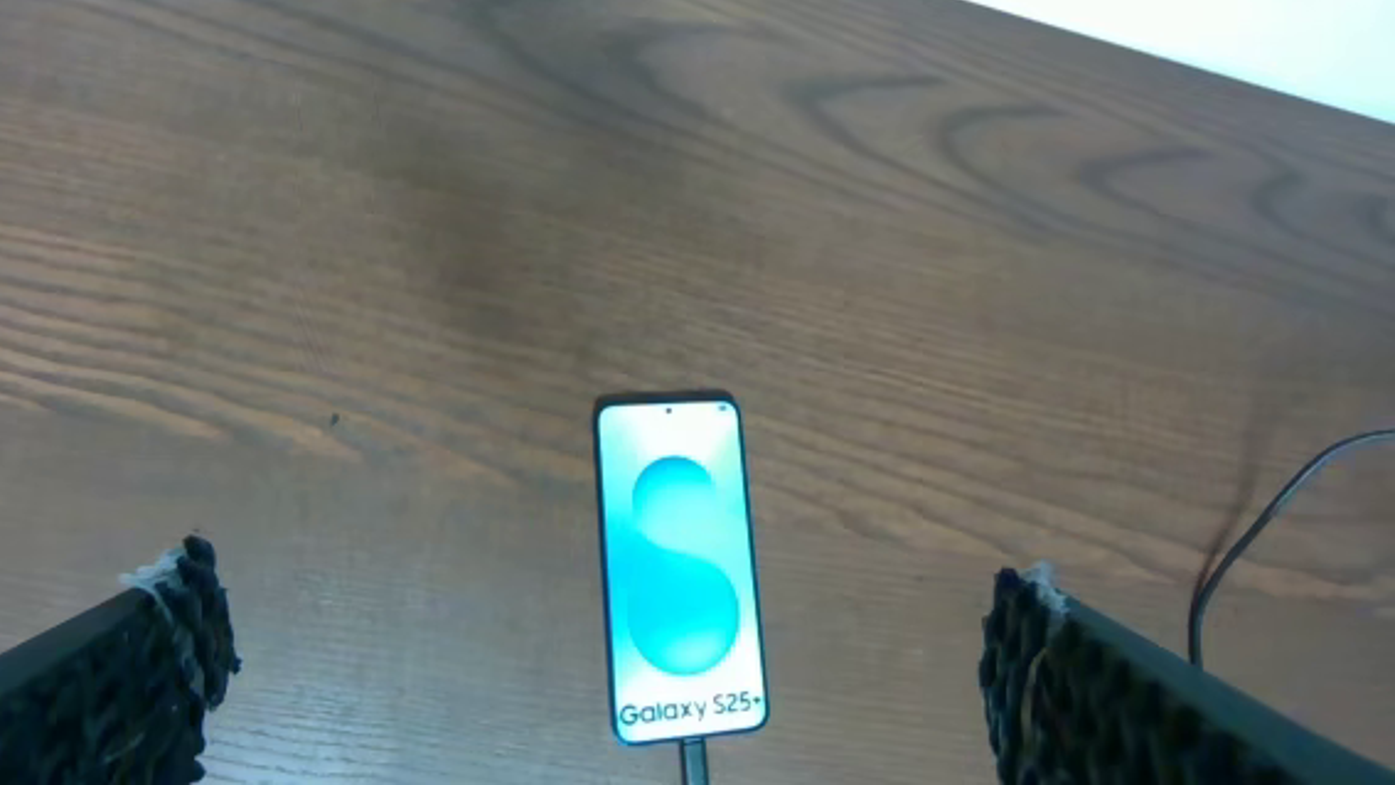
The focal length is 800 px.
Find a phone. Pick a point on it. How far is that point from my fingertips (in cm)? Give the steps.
Where the fingertips would meet: at (606, 625), depth ~ 9.5 cm
Phone: at (682, 596), depth ~ 38.1 cm
Ahead = object depth - fingertip depth = 38.1 - 9.5 = 28.6 cm
Right of the fingertips ~ 3.3 cm
Down from the fingertips ~ 8.7 cm
Distance = sqrt(ahead**2 + right**2 + down**2) = sqrt(28.6**2 + 3.3**2 + 8.7**2) = 30.1 cm
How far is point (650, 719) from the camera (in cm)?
36.6
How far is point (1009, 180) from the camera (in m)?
0.492
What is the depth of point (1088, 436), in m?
0.459
